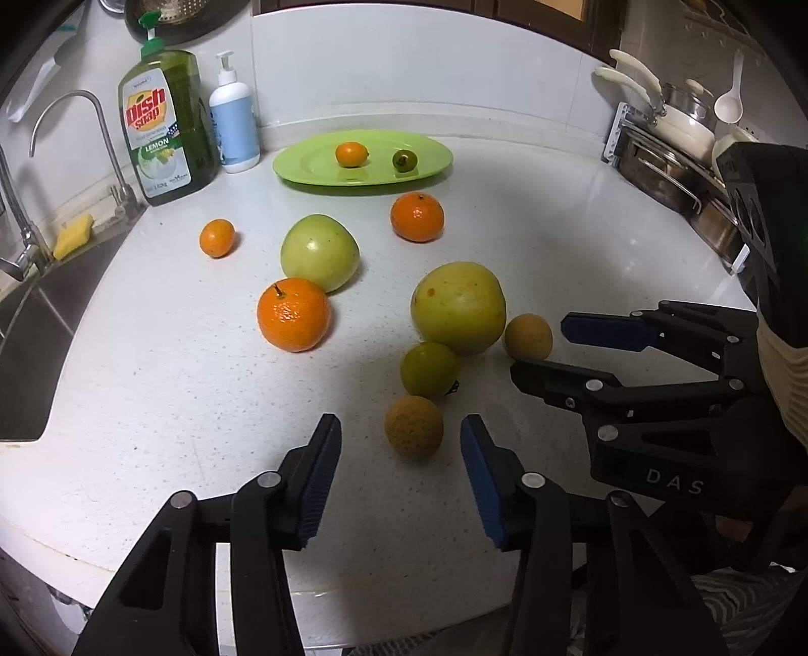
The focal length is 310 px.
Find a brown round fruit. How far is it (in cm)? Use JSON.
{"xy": [413, 420], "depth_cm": 12.7}
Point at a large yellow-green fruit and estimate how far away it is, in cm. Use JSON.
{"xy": [458, 304], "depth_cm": 14.2}
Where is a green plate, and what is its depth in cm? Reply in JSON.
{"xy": [307, 162], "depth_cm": 33.4}
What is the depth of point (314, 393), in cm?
15.8
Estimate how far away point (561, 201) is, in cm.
32.4
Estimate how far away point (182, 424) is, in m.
0.139
